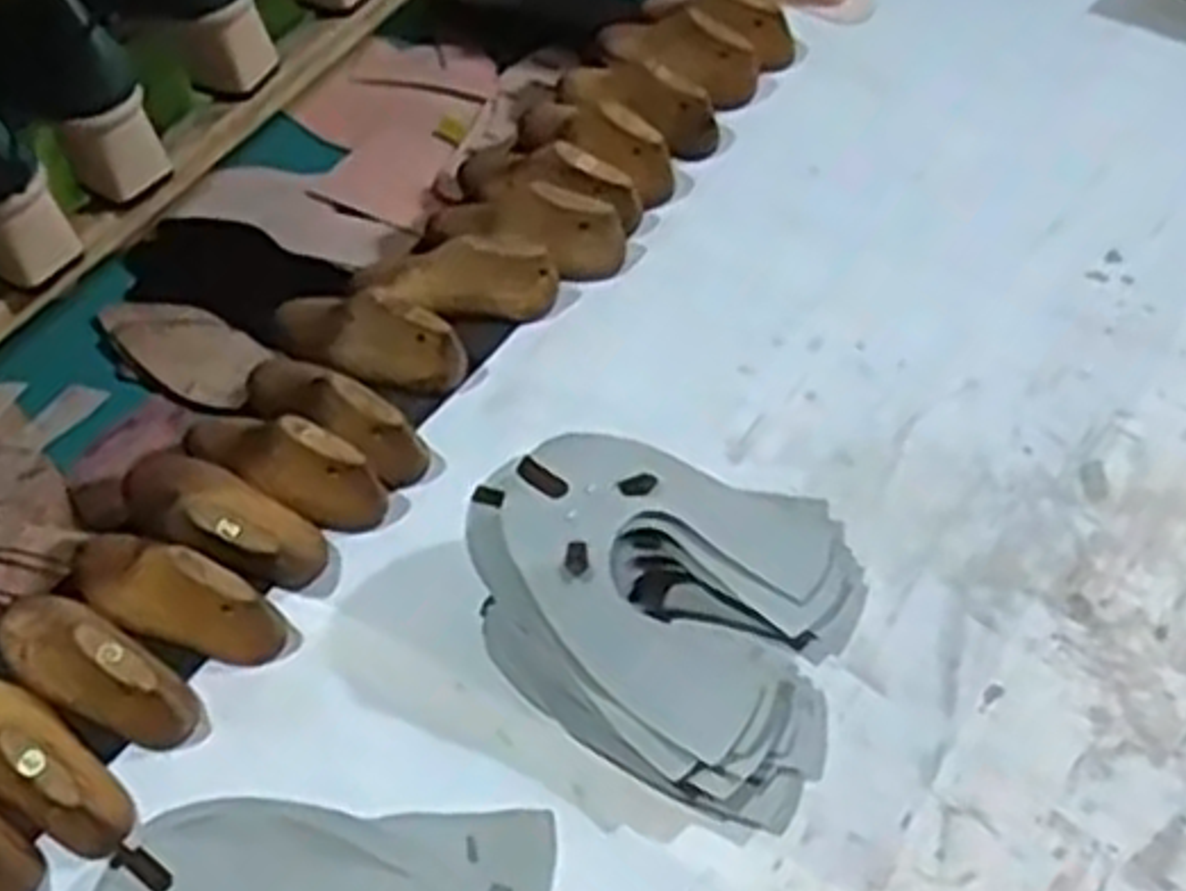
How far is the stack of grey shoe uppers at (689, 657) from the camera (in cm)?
70.0
